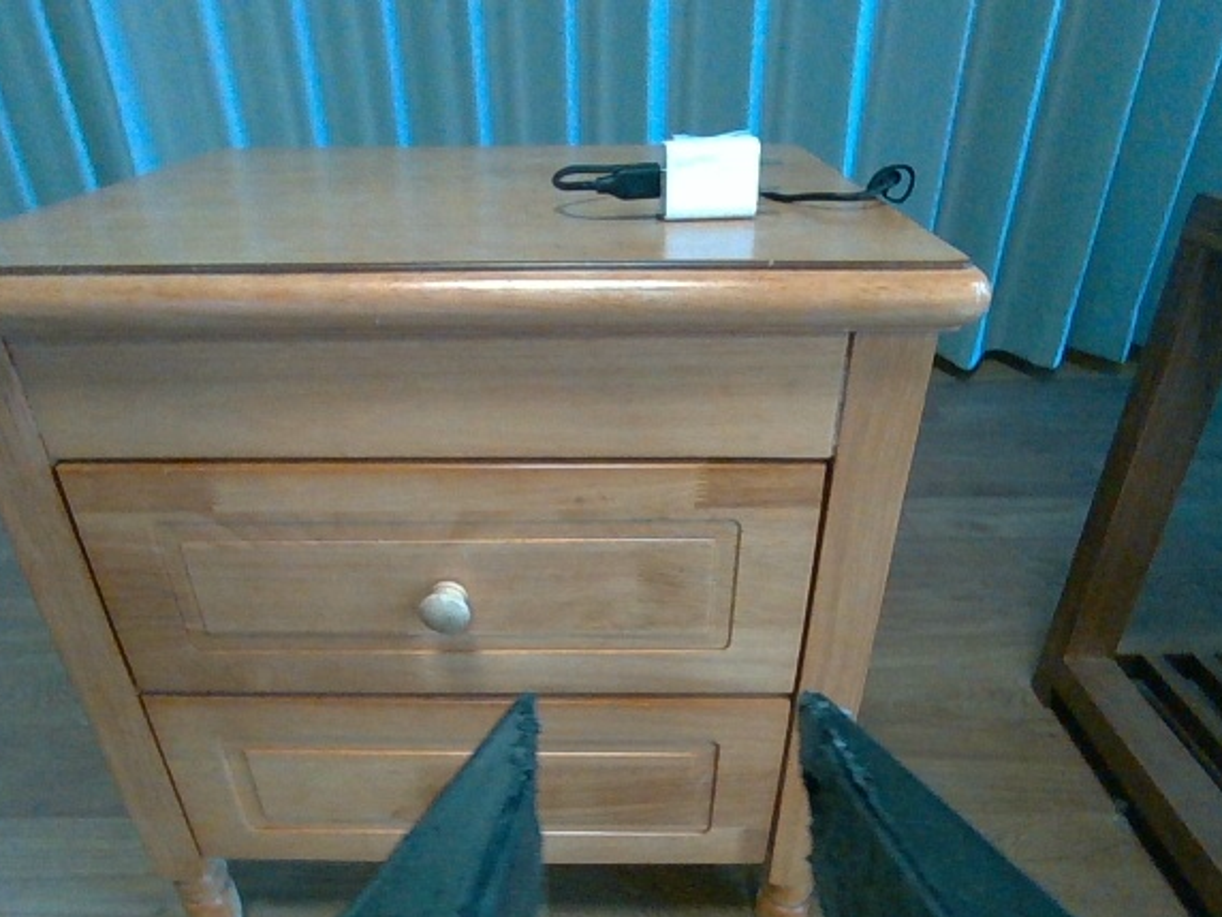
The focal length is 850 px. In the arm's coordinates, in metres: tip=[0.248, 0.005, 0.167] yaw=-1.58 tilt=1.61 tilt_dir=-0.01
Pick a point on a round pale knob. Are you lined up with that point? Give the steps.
Round pale knob: pixel (443, 610)
Going straight down, the gripper lands: below the picture
Gap right in the picture ≈ -0.088 m
Gap up in the picture ≈ 0.281 m
Picture right, in the arm's axes = (cos(yaw), sin(yaw)) = (cos(-1.58), sin(-1.58)) = (-0.009, -1.000)
Picture up, in the arm's axes = (-sin(yaw), cos(yaw)) = (1.000, -0.009)
Move = gap right * picture right + gap up * picture up = -0.088 * (-0.009, -1.000) + 0.281 * (1.000, -0.009) = (0.282, 0.085) m
New position = tip + move = (0.248, 0.005) + (0.282, 0.085) = (0.530, 0.090) m
Distance to move = sqrt(0.282^2 + 0.085^2) = 0.295 m
Lined up (within 0.02 m)? 0.295 >= 0.02, so no
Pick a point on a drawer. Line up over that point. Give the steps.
Drawer: pixel (253, 578)
Going straight down, the gripper lands: below the picture
Gap right in the picture ≈ -0.189 m
Gap up in the picture ≈ 0.298 m
Picture right, in the arm's axes = (cos(yaw), sin(yaw)) = (cos(-1.58), sin(-1.58)) = (-0.009, -1.000)
Picture up, in the arm's axes = (-sin(yaw), cos(yaw)) = (1.000, -0.009)
Move = gap right * picture right + gap up * picture up = -0.189 * (-0.009, -1.000) + 0.298 * (1.000, -0.009) = (0.300, 0.186) m
New position = tip + move = (0.248, 0.005) + (0.300, 0.186) = (0.548, 0.191) m
Distance to move = sqrt(0.300^2 + 0.186^2) = 0.353 m
Lined up to begin with (within 0.02 m)? 0.353 >= 0.02, so no
